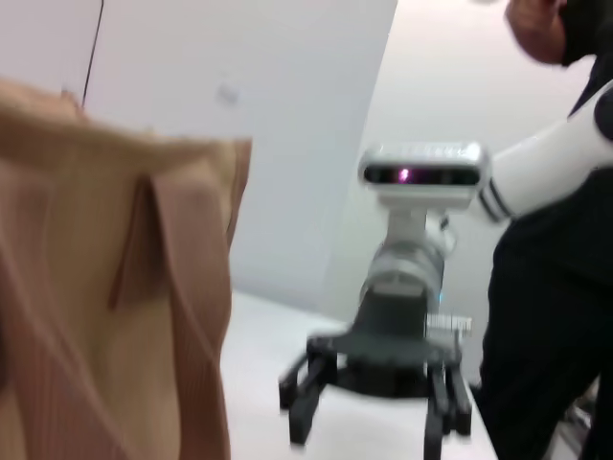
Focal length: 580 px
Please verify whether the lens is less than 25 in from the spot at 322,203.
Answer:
No.
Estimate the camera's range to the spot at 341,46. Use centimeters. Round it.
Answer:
Roughly 83 cm.
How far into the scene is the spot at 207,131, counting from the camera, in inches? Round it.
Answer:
Roughly 33 in.
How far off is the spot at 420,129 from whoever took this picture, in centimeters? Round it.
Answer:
Roughly 147 cm.
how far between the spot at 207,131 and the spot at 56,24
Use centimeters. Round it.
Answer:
Roughly 23 cm.
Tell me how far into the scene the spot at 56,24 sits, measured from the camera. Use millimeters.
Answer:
Roughly 738 mm.
